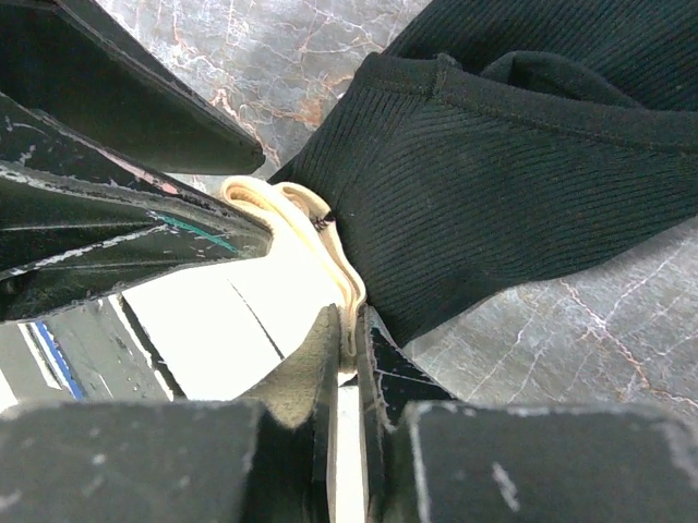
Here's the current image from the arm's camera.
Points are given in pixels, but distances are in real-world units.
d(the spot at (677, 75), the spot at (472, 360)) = 9.7 centimetres
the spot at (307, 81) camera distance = 17.5 centimetres
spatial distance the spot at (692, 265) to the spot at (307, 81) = 13.7 centimetres
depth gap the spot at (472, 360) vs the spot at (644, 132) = 4.5 centimetres
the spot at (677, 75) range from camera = 11.9 centimetres
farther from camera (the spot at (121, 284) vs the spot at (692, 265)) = the spot at (121, 284)
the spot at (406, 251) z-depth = 13.8 centimetres
